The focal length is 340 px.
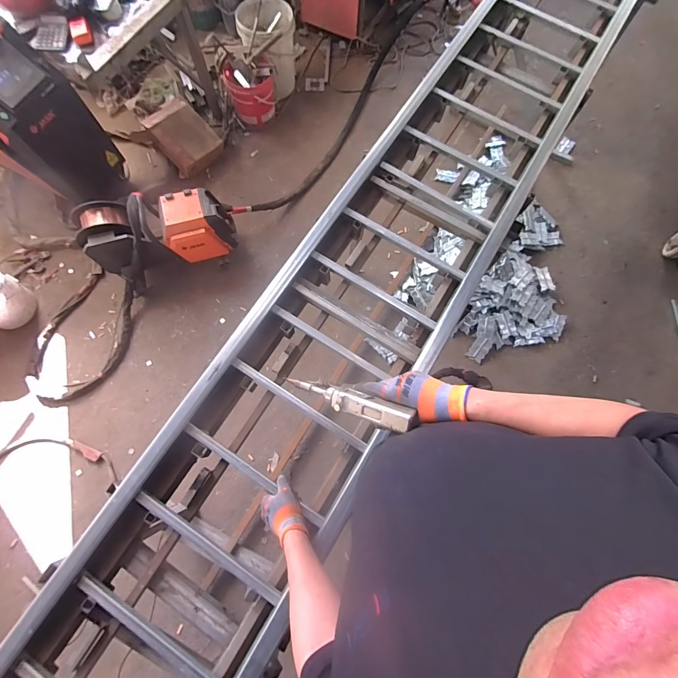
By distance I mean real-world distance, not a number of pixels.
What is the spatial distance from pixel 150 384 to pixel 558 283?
2249 millimetres

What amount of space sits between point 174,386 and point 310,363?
716 mm

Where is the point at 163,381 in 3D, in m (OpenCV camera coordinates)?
(-0.908, 0.221, 1.727)

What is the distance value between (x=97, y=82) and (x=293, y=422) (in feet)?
5.16

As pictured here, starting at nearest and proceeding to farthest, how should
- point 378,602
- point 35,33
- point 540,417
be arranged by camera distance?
1. point 378,602
2. point 540,417
3. point 35,33

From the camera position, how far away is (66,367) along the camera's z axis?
1737 mm

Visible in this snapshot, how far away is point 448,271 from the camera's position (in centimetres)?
91.8

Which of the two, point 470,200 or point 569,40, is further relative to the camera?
point 470,200

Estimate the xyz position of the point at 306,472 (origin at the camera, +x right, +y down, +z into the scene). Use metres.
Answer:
(-0.156, 0.631, 1.587)

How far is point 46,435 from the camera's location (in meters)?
1.63

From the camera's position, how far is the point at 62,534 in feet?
5.09

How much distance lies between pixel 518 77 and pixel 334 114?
4.292 ft

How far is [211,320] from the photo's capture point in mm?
1799

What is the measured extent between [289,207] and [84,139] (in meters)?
1.10

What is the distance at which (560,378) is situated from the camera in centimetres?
178.2

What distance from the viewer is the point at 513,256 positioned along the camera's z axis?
5.948ft

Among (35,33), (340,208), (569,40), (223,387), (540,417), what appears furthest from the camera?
(35,33)

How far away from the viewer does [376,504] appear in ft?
1.25

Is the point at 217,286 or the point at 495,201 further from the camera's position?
the point at 217,286

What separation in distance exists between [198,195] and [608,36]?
64.32 inches

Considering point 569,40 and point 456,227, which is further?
point 569,40

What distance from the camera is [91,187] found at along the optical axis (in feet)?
6.28

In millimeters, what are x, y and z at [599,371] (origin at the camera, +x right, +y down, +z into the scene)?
(1388, 171, 1818)
